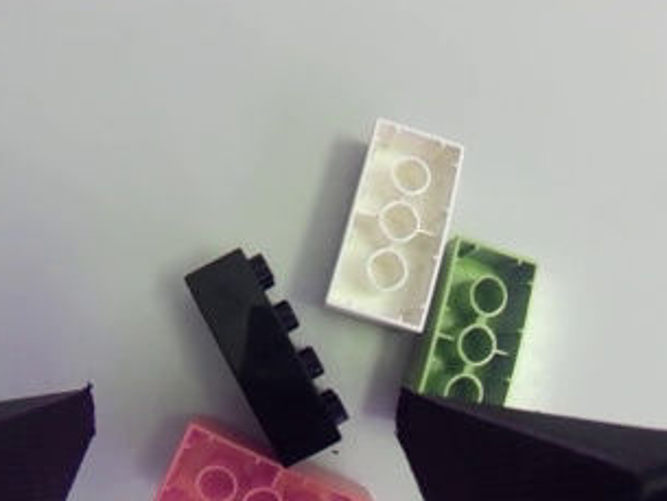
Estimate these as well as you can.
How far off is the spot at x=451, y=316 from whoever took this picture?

6.3 in.

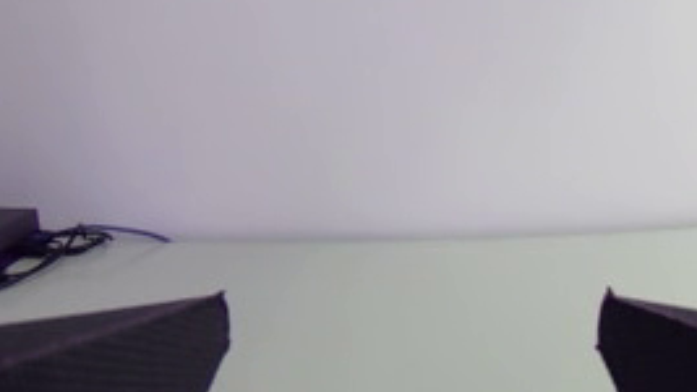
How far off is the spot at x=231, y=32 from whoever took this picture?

29.8 in.

